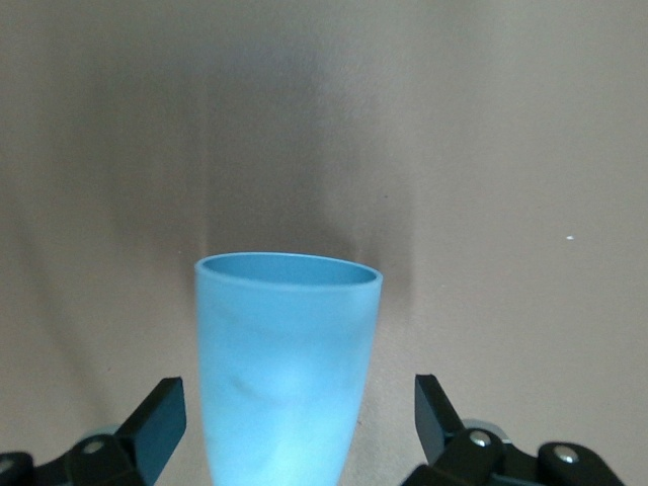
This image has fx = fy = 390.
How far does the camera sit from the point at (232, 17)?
~20.9 centimeters
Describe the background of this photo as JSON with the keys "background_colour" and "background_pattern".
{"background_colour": "greyish beige", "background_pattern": "plain"}
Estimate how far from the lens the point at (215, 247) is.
~21.2 centimeters
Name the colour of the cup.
Light blue
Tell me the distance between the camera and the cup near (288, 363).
~14.8 centimeters
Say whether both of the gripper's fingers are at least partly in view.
Yes, a finger can be seen on each side of the photo.
